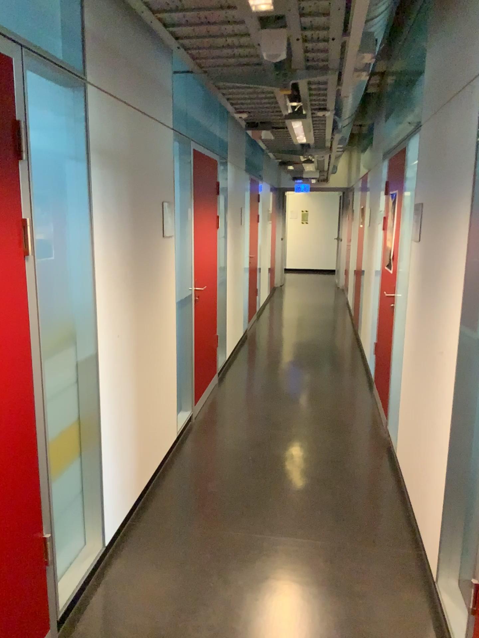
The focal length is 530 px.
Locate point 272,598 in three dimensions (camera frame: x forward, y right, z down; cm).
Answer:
(229, 14, 124)

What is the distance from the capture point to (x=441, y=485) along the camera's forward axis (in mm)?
2176

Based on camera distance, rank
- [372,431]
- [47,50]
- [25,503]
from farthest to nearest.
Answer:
1. [372,431]
2. [47,50]
3. [25,503]

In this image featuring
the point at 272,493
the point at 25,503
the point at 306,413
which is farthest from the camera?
the point at 306,413

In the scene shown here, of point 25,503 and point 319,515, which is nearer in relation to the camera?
point 25,503

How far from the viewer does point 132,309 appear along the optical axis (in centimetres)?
275

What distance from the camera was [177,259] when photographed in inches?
151

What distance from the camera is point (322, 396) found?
4777 millimetres

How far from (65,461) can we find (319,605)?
1.24 metres

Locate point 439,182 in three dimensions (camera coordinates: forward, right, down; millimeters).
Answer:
(2414, 915, -594)

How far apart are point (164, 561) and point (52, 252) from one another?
1.53 metres

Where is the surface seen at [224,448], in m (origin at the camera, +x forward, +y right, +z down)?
(3.75, -0.10, 0.97)

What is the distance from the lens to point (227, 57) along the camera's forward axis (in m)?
2.33

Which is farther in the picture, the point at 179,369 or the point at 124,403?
the point at 179,369

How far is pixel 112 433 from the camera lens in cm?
261

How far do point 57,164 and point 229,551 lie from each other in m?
1.96

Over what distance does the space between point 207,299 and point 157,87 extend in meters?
2.21

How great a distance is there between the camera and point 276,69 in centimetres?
252

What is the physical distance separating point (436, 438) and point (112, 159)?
188cm

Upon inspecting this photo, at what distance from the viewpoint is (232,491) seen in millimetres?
3174

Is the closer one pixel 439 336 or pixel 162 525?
pixel 439 336

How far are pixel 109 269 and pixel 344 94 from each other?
62.9 inches

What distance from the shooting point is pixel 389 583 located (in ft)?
7.82
